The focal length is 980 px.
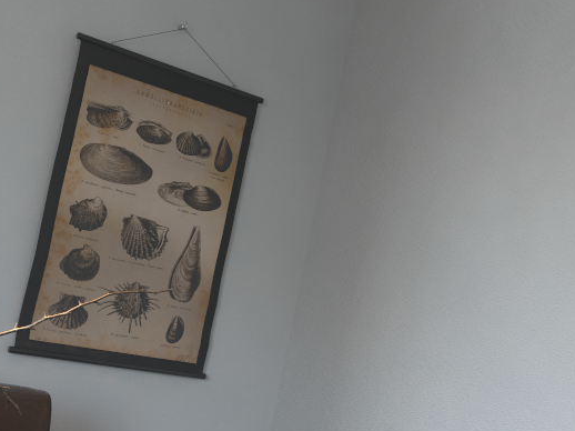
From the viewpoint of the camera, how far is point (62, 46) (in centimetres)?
353

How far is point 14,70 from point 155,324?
1.04 meters

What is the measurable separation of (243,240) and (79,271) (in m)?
0.72

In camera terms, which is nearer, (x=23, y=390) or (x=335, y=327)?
(x=23, y=390)

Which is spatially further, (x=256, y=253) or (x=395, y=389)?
(x=256, y=253)

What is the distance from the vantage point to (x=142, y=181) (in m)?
3.67

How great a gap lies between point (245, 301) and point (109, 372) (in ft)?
2.09

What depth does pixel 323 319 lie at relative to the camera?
3.96 m

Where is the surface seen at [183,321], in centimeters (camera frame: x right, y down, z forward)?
(-40, 41, 379)

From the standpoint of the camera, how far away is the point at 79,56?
11.5 ft

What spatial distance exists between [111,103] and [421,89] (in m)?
1.16

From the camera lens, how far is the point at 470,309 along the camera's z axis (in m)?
3.32

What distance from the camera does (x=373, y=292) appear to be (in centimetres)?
375

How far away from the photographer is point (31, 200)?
11.4 feet

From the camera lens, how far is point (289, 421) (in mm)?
3994

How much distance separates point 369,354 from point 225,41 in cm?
134

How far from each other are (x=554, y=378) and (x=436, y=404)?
0.51 m

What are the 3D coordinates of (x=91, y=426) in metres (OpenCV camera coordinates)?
(-0.72, 0.78, 3.63)

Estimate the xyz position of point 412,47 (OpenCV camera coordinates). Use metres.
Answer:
(0.49, -0.66, 3.89)

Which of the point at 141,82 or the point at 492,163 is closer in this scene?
the point at 492,163

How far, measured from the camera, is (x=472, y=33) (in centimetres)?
362

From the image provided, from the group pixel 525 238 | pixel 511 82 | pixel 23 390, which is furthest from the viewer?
pixel 511 82

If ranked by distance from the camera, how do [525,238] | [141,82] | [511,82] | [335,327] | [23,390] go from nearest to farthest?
[23,390], [525,238], [511,82], [141,82], [335,327]
